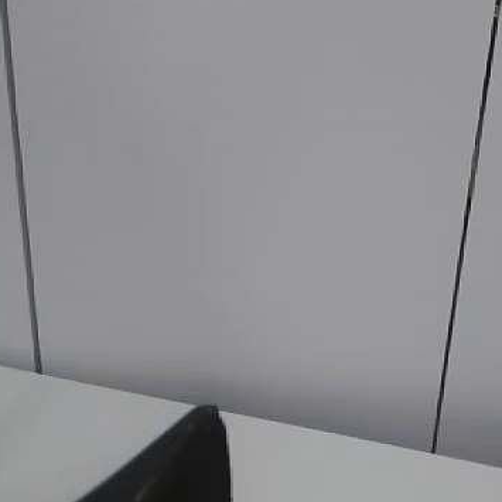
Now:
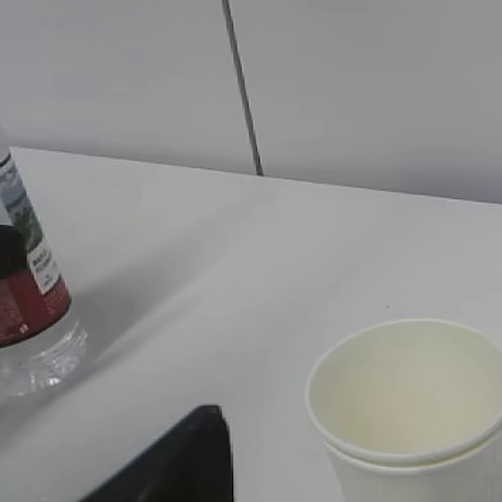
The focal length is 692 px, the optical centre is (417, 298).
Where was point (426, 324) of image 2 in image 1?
out of view
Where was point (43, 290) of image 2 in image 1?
out of view
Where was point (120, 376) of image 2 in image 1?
out of view
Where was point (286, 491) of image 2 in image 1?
out of view
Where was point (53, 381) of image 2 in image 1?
out of view
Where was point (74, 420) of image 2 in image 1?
out of view
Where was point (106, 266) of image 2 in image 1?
out of view
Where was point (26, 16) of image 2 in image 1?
out of view
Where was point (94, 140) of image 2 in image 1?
out of view
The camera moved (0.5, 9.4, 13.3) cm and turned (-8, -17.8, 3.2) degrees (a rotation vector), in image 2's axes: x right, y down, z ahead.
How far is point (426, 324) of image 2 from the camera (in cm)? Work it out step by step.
Same point in image 1: out of view, so can't triangulate
Depth by eye ≈ 27.2 cm
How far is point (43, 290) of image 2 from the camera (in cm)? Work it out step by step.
Same point in image 1: out of view, so can't triangulate
Depth by eye ≈ 38.7 cm
